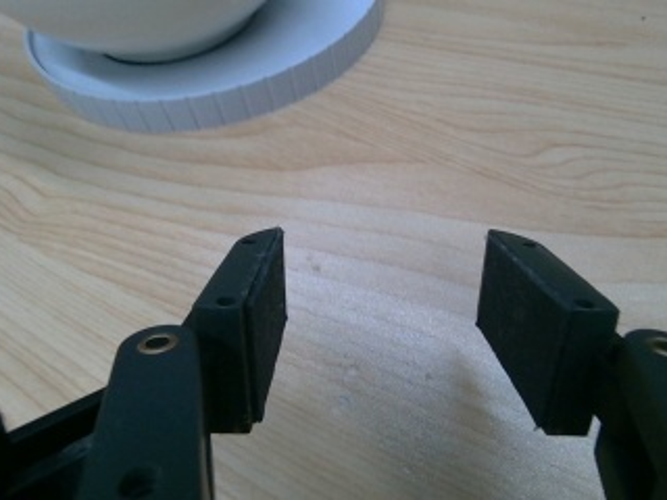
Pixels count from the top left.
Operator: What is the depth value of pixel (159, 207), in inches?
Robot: about 6.3 inches
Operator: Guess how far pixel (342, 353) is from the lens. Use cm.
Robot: about 12.3 centimetres
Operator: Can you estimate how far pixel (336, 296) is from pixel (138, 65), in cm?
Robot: about 13.1 centimetres
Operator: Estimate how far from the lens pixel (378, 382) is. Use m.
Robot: about 0.118 metres
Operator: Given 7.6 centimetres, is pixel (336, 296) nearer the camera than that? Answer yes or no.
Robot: no
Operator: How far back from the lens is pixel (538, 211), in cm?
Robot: about 14.2 centimetres
